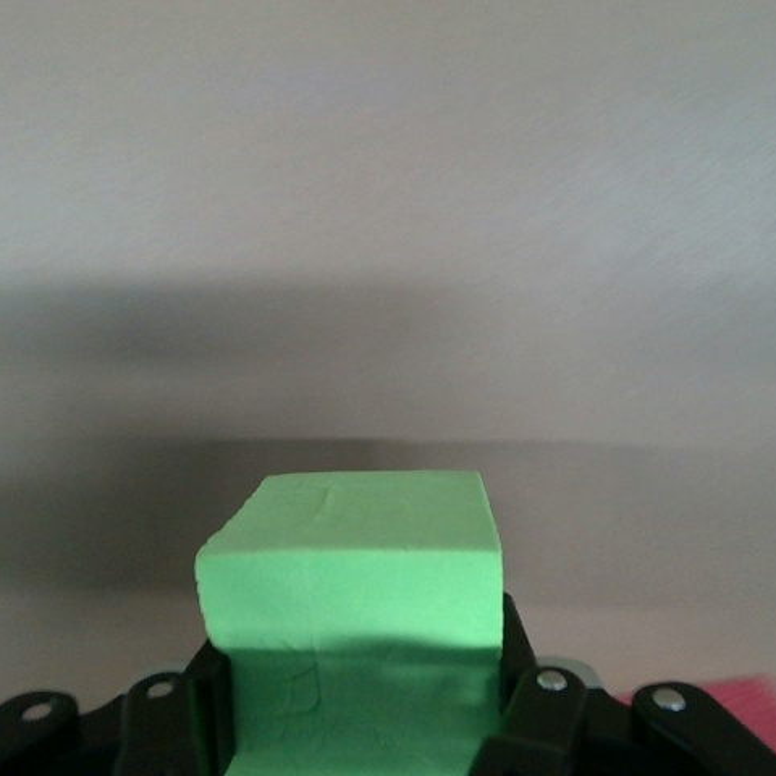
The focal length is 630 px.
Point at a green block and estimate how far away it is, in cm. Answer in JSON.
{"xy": [350, 589], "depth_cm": 12.1}
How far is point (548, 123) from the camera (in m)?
0.21
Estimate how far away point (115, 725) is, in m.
0.11
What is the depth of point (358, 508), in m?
0.15
